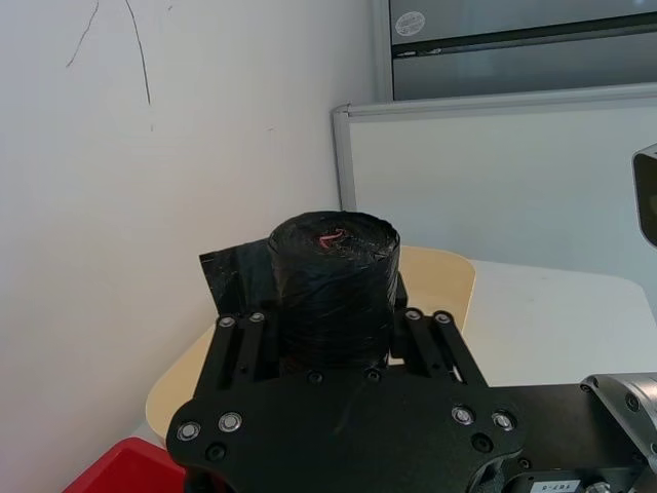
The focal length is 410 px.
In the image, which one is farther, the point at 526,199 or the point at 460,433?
the point at 526,199

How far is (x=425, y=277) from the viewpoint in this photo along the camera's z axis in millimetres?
561

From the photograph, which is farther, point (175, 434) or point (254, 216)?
point (254, 216)

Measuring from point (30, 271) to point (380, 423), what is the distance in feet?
1.141

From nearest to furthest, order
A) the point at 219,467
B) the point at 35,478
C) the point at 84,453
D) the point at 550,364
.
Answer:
the point at 219,467, the point at 35,478, the point at 84,453, the point at 550,364

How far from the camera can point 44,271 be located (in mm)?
340

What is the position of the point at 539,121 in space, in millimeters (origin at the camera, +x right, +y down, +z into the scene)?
(331, -204, 633)

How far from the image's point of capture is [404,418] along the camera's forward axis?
3.92 inches

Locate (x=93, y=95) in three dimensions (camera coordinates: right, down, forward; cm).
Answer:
(-21.4, -14.2, 36.5)

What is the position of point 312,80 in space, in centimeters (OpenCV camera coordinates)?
(-2.9, -30.3, 71.7)

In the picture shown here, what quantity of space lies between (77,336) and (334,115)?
58.8 centimetres

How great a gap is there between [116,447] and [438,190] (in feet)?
2.060

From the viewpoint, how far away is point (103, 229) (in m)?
0.385

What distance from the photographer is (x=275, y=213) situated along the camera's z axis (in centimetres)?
65.1

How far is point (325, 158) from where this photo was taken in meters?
0.790

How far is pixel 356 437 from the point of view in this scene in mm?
95

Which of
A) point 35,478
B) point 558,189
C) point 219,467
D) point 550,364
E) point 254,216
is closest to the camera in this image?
point 219,467

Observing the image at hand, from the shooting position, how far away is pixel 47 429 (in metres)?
0.353

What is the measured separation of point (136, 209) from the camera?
416 millimetres

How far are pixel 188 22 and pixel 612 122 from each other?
23.81 inches

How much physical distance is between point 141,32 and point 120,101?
7.7 cm

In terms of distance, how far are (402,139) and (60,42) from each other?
53.8 centimetres

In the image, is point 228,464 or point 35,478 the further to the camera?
point 35,478
